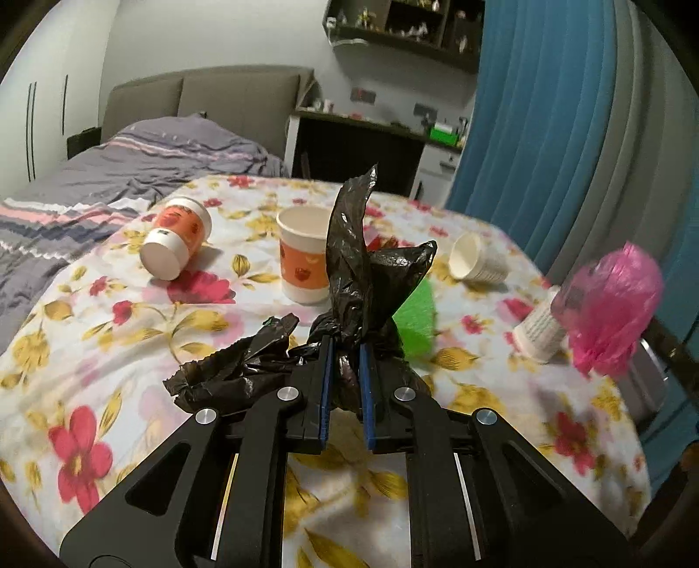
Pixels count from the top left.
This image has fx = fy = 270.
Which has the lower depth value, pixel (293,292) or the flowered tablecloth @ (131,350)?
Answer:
the flowered tablecloth @ (131,350)
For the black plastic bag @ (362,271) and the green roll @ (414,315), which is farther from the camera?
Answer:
the green roll
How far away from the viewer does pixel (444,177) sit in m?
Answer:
1.297 m
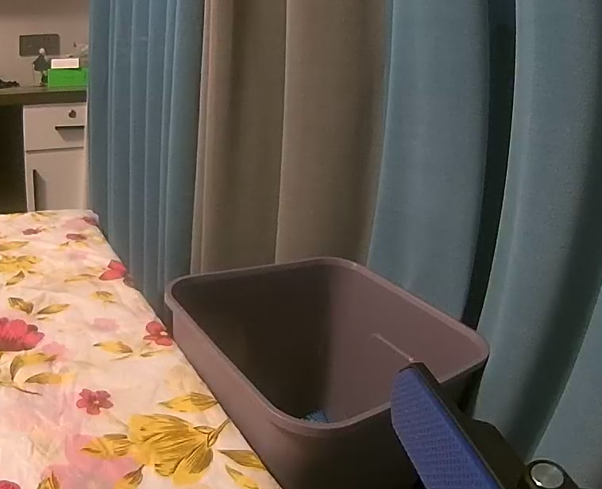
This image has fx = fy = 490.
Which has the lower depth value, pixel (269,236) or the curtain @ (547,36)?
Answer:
the curtain @ (547,36)
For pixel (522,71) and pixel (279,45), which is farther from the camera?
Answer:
pixel (279,45)
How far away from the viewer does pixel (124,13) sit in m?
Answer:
0.996 m
